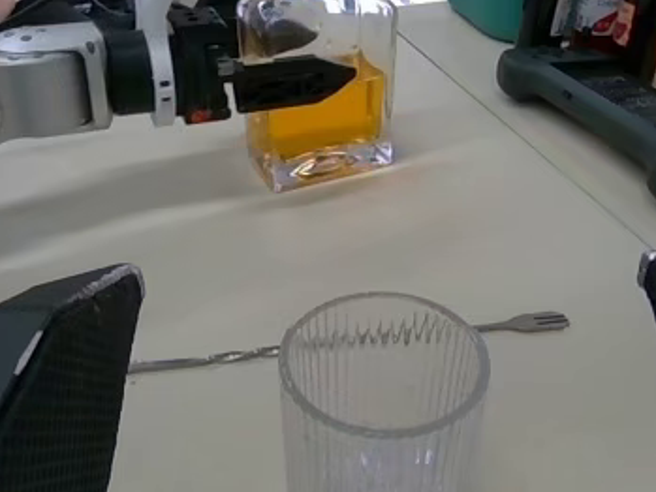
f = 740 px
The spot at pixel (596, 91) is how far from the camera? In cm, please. 54.7 cm
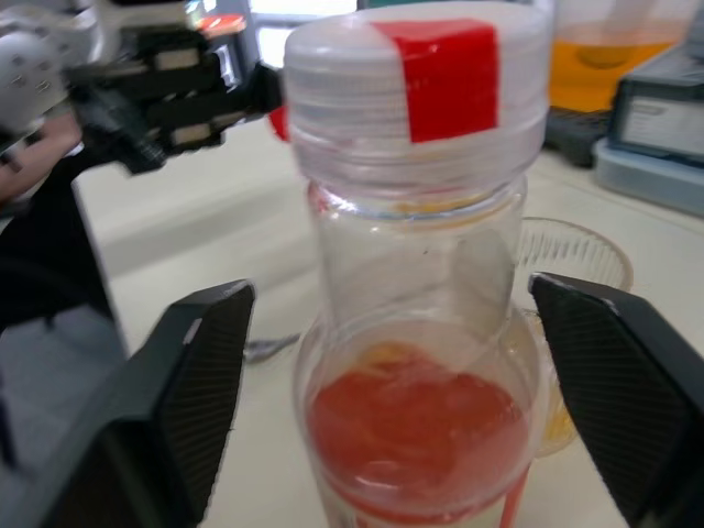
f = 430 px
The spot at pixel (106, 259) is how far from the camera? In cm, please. 36.7 cm
